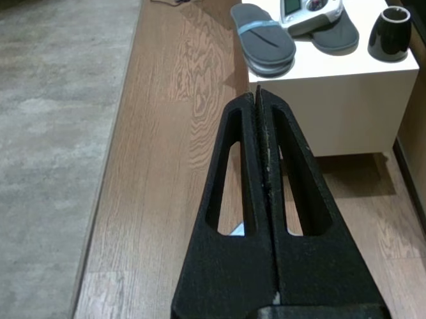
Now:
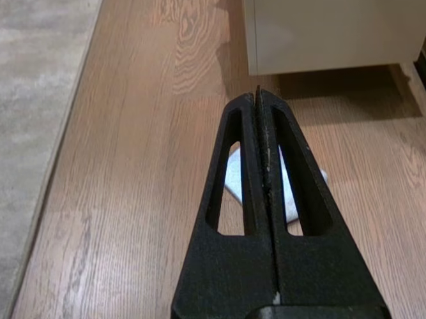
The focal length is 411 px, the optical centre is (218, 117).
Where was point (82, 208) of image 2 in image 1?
[116, 269]
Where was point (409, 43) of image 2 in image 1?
[384, 135]
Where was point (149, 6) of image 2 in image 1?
[167, 81]
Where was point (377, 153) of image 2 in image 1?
[357, 227]
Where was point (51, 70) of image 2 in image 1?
[85, 141]
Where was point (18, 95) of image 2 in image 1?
[58, 164]
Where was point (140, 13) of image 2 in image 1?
[160, 87]
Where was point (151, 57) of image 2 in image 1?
[170, 131]
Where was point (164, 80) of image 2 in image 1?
[181, 153]
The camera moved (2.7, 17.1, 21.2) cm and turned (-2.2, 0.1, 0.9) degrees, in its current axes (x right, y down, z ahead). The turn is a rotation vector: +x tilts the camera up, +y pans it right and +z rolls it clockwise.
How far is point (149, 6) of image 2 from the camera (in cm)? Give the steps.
Match in image 1: (167, 81)
Lens distortion: small
Without the rotation = (167, 81) rotated by (2.2, -0.1, -0.9) degrees = (165, 66)
Parallax in y = 66 - 6 = 60 px
Pixels from centre = 66 - 117 = -51 px
Depth = (focal length * move down - pixels from centre * move ahead) / parallax = (411 * 17.1 - (-51) * 21.2) / 60 = (7028.1 - (-1081.2)) / 60 = 8109.3 / 60 = 135.2 cm
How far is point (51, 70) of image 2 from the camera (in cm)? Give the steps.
Match in image 1: (85, 141)
Lens distortion: small
Without the rotation = (85, 141) rotated by (2.2, -0.1, -0.9) degrees = (85, 127)
Parallax in y = 127 - 70 = 57 px
Pixels from centre = 127 - 117 = 10 px
Depth = (focal length * move down - pixels from centre * move ahead) / parallax = (411 * 17.1 - 10 * 21.2) / 57 = (7028.1 - 212) / 57 = 6816.1 / 57 = 119.6 cm
